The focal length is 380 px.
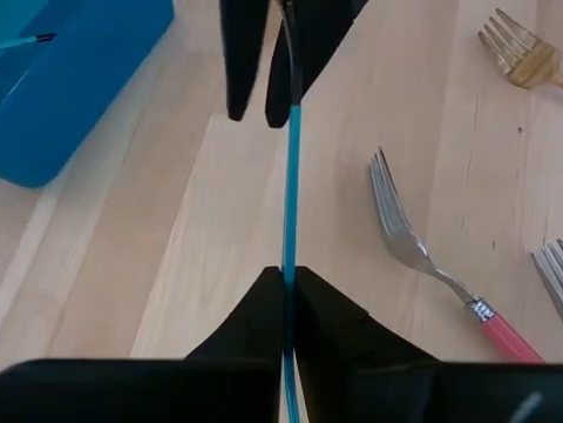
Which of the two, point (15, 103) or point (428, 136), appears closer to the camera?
point (15, 103)

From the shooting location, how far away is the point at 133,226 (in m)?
0.22

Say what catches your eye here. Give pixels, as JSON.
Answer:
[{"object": "blue handle", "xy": [287, 254]}]

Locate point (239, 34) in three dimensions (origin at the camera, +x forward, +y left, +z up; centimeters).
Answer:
(9.2, 1.0, 4.3)

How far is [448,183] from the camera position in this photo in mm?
223

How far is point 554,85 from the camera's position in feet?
0.79

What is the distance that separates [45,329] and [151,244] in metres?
0.08

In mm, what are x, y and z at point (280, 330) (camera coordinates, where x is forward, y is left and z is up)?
(68, 0, -21)

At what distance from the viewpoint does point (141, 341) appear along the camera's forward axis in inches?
7.90

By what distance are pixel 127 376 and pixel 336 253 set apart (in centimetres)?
18.5

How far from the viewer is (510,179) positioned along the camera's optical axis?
0.22 meters

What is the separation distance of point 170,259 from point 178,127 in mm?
88

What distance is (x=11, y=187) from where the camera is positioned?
23.7 cm

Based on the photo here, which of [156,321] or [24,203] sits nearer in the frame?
[156,321]

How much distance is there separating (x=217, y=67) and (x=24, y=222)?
0.538ft

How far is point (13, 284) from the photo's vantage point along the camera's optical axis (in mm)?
215

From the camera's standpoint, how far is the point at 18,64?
271 mm

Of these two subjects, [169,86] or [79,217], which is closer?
[79,217]
